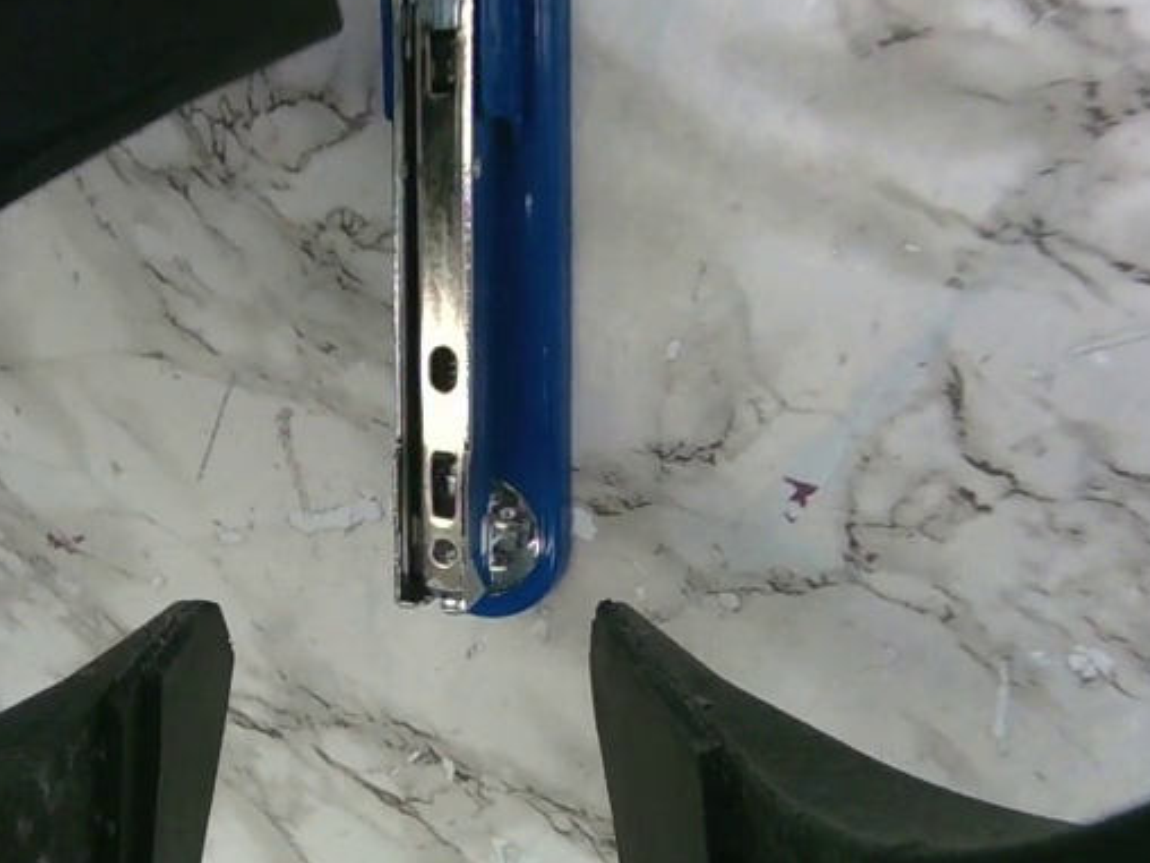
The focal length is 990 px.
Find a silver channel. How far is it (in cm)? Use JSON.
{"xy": [438, 574], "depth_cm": 19.9}
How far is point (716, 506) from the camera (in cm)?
20.5
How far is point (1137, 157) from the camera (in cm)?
16.1
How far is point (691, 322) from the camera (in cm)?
19.6
